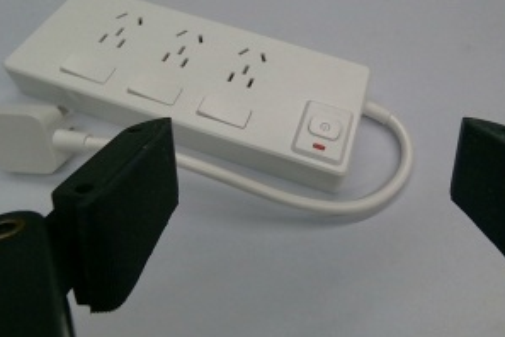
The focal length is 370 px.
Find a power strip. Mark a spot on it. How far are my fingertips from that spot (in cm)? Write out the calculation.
Where the fingertips would meet: at (323, 143), depth ≈ 11.2 cm
Power strip: at (126, 60), depth ≈ 23.0 cm
Forward = object depth - fingertip depth = 23.0 - 11.2 = 11.8 cm
Right of the fingertips ≈ -11.3 cm
Down from the fingertips ≈ -5.0 cm
Straight-line distance = √(forward² + right² + down²) = √(11.8² + (-11.3)² + (-5.0)²) = 17.1 cm
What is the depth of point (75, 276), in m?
0.070
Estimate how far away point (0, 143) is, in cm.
19.3
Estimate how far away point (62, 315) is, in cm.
5.0
